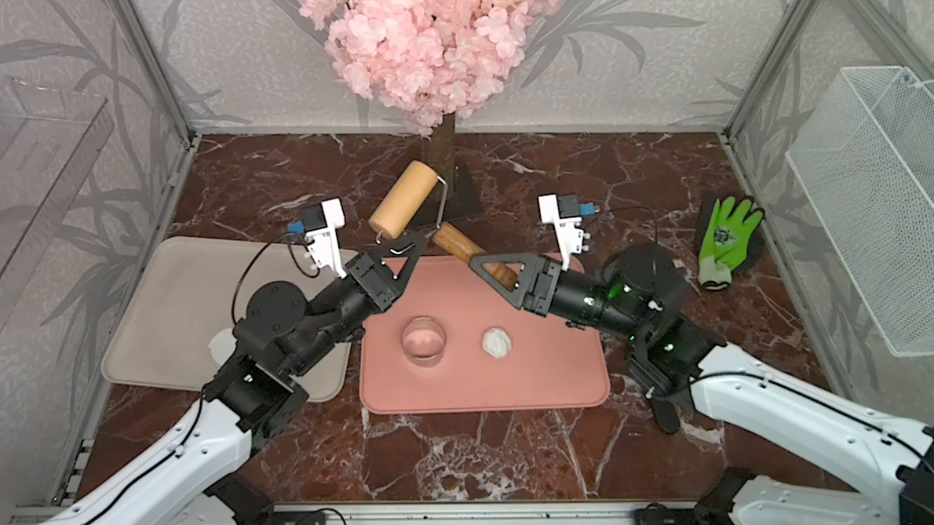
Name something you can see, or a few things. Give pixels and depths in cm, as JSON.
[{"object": "white dough ball", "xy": [496, 343], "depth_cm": 89.9}, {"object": "round metal cutter ring", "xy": [423, 337], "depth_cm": 92.7}]
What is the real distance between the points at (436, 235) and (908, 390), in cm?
72.6
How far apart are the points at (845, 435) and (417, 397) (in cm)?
55.8
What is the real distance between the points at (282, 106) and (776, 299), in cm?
100.4
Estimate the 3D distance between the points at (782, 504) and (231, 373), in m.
0.582
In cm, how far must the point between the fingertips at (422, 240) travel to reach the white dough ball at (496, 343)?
29.8
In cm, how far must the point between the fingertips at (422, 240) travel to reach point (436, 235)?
1.8
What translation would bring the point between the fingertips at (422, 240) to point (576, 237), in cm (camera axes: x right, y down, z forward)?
17.9, -0.6, -2.0
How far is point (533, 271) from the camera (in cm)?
63.6
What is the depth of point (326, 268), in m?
0.653
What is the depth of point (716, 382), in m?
0.555
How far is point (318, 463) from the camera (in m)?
0.815
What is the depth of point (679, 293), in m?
0.565
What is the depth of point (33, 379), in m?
0.821
